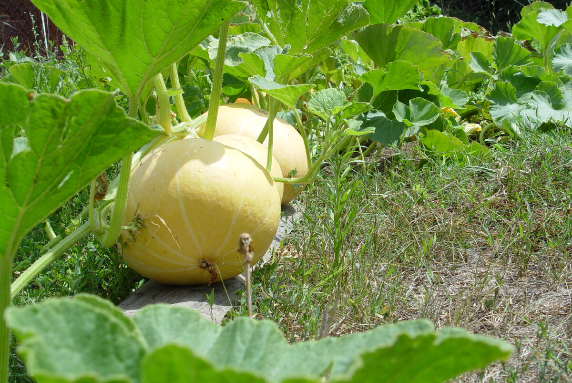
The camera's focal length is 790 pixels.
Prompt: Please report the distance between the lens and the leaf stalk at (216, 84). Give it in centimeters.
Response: 129

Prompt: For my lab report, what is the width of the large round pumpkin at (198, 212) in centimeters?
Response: 26

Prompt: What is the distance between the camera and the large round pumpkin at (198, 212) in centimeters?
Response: 123

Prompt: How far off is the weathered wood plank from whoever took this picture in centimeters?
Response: 132

